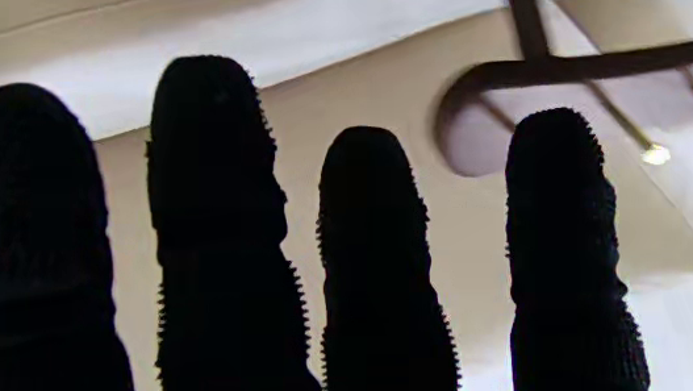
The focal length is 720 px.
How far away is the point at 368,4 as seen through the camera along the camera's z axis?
0.478 metres

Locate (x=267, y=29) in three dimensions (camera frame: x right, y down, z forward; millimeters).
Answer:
(-48, -104, 450)

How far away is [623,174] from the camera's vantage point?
49.1 centimetres

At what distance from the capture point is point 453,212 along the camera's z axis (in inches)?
18.14

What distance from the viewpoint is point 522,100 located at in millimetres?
262

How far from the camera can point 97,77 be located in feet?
1.338

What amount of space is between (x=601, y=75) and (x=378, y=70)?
23.1cm

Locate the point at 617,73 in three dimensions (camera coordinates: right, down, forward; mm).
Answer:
(105, -47, 272)

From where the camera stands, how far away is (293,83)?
0.474m

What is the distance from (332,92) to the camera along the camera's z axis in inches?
18.82

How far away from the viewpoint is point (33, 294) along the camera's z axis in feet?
0.282

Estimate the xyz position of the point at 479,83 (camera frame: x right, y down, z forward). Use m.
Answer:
(0.049, -0.041, 0.259)

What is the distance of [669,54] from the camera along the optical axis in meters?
0.283
